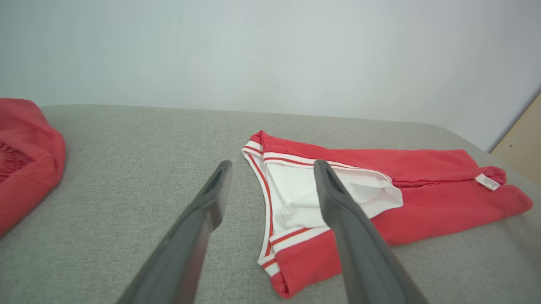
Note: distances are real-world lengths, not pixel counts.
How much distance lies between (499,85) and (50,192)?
1.31m

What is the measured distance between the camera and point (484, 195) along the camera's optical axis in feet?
0.92

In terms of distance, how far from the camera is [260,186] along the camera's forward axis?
24.2cm

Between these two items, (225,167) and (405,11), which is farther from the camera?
(405,11)

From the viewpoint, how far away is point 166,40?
51.4cm

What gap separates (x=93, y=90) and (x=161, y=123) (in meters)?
0.37

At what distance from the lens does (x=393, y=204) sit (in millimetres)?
205

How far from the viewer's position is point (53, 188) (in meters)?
0.20

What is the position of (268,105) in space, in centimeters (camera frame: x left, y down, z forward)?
(0.3, -12.5, 66.6)

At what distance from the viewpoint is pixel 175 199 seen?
21.2 centimetres

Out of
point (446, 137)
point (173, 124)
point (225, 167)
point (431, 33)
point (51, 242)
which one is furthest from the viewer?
point (431, 33)

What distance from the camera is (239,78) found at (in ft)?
1.97

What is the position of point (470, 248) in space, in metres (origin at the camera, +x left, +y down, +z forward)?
(-0.227, 0.117, 0.225)

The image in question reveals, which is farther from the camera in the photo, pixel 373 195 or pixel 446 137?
pixel 446 137

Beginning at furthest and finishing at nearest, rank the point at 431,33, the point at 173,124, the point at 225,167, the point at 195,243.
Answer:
the point at 431,33 > the point at 173,124 > the point at 225,167 > the point at 195,243

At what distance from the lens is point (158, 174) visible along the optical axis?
0.779 ft

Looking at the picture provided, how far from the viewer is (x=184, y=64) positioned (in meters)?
0.55

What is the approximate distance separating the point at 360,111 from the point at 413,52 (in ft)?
0.79

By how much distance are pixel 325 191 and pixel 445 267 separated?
0.720 feet

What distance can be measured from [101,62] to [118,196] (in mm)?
478

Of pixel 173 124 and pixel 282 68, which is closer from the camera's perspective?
pixel 173 124

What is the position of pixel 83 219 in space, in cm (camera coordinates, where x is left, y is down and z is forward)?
(16.6, 6.6, 18.1)

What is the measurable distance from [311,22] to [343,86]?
224 millimetres
